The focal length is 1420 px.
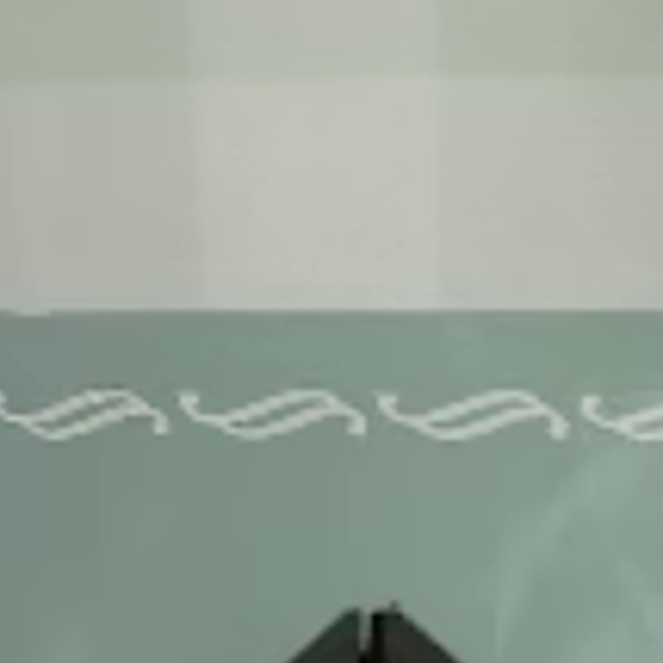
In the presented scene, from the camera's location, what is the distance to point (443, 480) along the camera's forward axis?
0.264 meters

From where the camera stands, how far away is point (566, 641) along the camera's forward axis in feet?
0.898

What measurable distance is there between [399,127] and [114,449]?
3.18 inches

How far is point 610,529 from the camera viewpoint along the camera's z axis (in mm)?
266

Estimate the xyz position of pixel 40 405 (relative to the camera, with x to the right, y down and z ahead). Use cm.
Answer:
(-5.4, 1.4, 26.5)

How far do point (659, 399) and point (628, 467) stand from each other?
14 mm

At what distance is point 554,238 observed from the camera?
0.811 feet

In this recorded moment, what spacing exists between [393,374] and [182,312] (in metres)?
0.040

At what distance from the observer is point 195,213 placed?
250 millimetres

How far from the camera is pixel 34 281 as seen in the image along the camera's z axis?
25.7cm

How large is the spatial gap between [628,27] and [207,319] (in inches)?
3.49

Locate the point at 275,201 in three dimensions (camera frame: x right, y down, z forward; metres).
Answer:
(-0.010, -0.023, 0.249)

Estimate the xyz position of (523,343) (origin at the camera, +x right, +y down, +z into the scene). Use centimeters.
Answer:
(3.4, 0.2, 25.4)

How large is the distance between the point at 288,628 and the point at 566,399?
0.234 feet

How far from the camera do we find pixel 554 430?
26.0 centimetres

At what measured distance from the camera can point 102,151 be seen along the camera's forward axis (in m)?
0.248

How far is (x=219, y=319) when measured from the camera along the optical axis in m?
0.256

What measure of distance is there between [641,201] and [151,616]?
12.3 centimetres
